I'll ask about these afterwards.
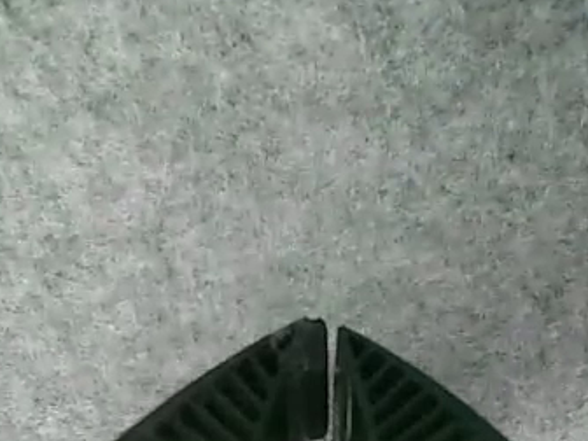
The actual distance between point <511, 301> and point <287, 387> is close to 122 mm.
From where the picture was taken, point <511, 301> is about 223 mm away.
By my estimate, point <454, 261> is 220 mm from the camera.
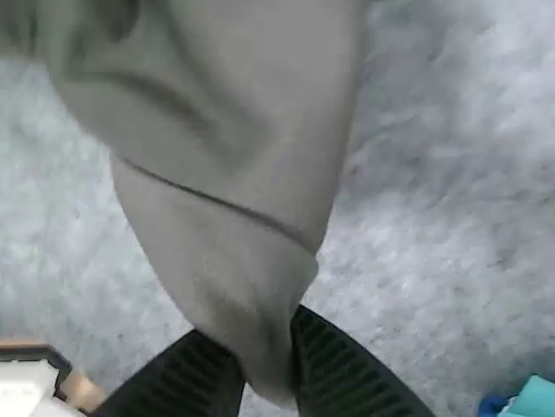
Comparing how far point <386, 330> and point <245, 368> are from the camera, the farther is point <386, 330>.
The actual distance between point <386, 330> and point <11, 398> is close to 184 mm.
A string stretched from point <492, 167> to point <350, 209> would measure 55 mm.
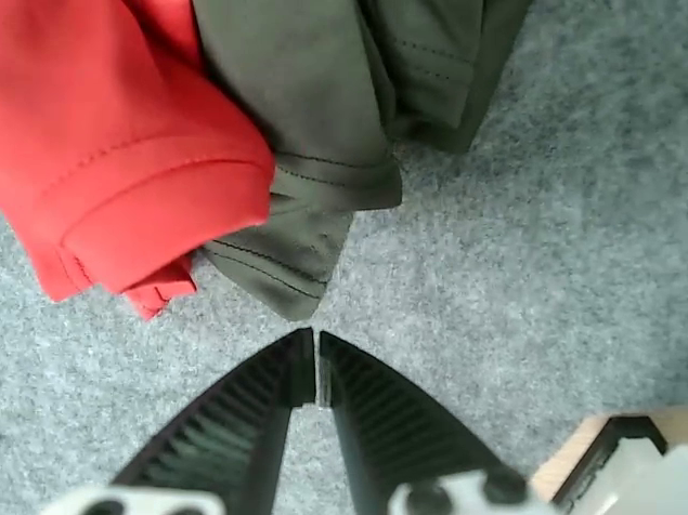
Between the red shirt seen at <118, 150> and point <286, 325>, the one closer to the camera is the red shirt seen at <118, 150>.
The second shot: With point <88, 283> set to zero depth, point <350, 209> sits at -33 mm.
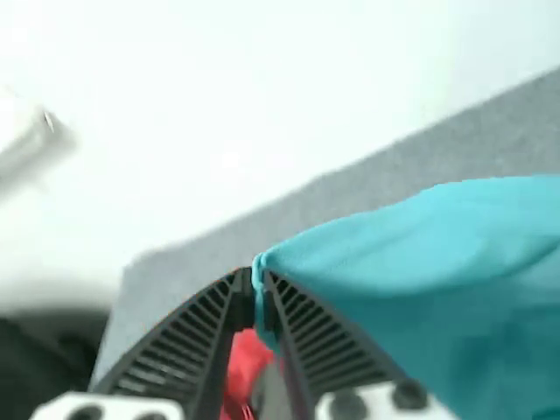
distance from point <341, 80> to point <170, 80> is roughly 204 mm
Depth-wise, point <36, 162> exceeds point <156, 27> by 127 mm.
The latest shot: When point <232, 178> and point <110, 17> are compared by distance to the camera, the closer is point <110, 17>.
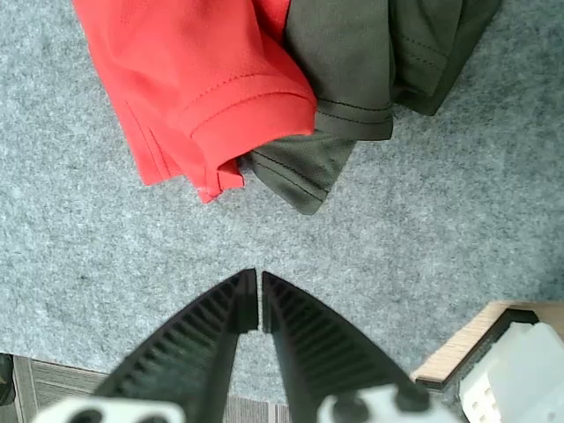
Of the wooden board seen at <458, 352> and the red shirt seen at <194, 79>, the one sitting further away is the wooden board.
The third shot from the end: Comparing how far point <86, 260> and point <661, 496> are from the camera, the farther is point <661, 496>.
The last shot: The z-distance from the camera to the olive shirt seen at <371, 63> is 159 mm.
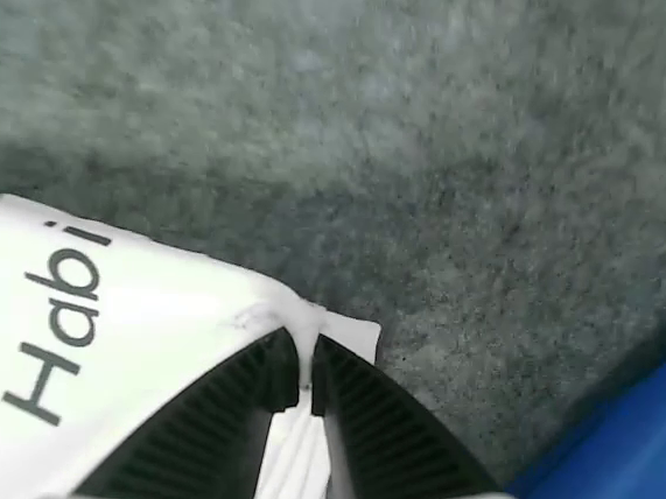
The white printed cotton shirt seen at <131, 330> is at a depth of 136 mm.
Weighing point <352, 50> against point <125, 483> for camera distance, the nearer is point <125, 483>.
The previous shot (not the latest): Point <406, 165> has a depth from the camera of 213 mm.
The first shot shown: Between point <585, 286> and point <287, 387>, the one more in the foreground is point <287, 387>.
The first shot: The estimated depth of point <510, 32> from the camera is 189 mm.
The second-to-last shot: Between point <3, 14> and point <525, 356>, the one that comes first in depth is point <525, 356>.
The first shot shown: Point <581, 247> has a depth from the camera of 213 mm.
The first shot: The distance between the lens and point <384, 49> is 195 mm.
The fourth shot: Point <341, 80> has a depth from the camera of 471 mm.
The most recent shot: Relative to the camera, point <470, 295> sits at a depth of 174 mm.
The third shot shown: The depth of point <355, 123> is 120 mm.
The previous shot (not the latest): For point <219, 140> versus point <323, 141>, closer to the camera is point <219, 140>.
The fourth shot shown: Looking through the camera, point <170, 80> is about 472 mm away.
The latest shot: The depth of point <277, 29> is 158 mm.
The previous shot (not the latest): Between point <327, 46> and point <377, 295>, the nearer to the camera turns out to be point <327, 46>.
